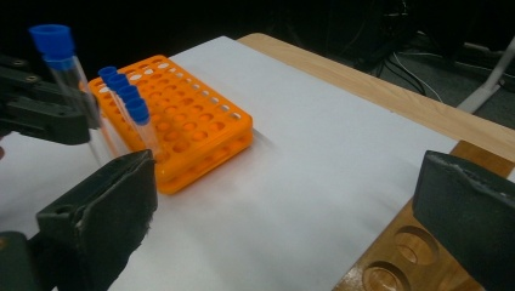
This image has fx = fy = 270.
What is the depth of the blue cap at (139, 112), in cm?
21.8
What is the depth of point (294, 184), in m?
0.286
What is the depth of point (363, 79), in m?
0.461
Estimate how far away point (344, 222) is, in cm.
25.1
